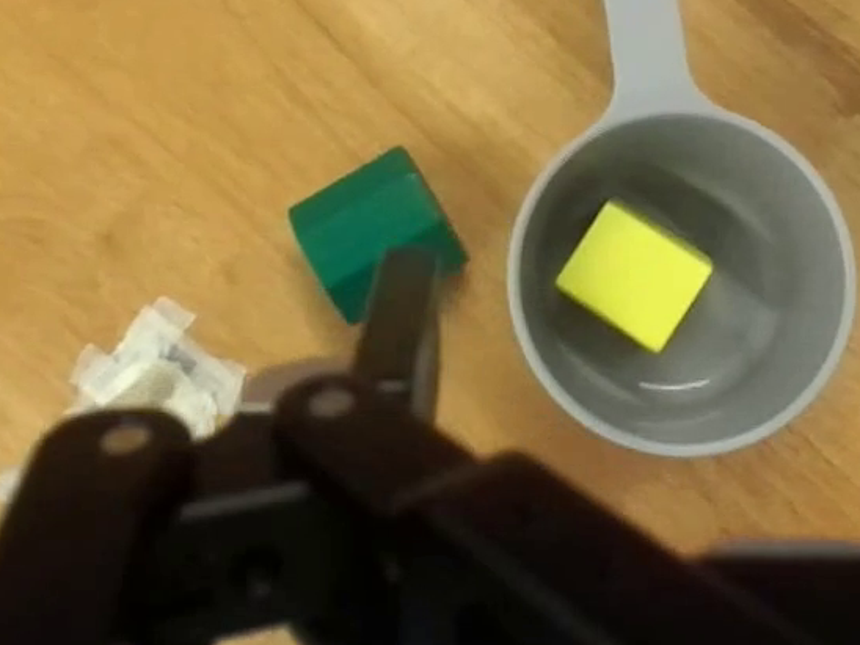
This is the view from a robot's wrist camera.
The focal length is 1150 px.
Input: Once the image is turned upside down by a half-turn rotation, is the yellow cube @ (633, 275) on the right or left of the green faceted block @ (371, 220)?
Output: Left.
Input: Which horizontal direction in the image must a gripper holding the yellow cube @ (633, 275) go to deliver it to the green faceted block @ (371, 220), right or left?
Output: Left.
